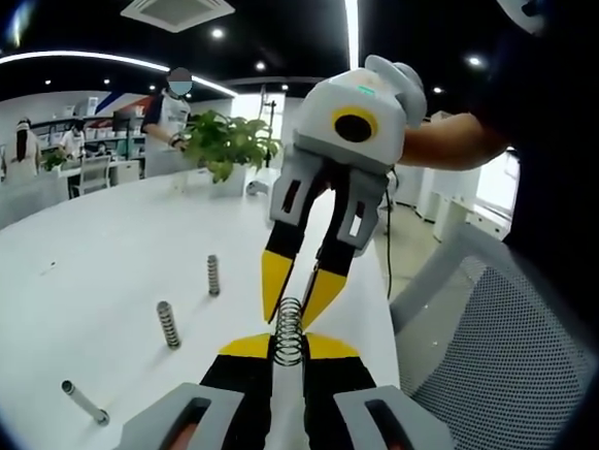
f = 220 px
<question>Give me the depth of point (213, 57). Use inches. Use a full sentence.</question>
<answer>The depth of point (213, 57) is 127 in.</answer>
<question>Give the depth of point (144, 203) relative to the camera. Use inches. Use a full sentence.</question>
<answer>From where the picture was taken, point (144, 203) is about 24 in away.</answer>
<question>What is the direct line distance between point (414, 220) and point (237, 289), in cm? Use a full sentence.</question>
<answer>The distance of point (414, 220) from point (237, 289) is about 484 cm.</answer>
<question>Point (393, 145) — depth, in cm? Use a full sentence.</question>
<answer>The depth of point (393, 145) is 12 cm.</answer>
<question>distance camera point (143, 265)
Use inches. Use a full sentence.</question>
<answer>The range from the camera to point (143, 265) is 12 in.</answer>
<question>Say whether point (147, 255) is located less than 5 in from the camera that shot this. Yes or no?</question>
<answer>no</answer>
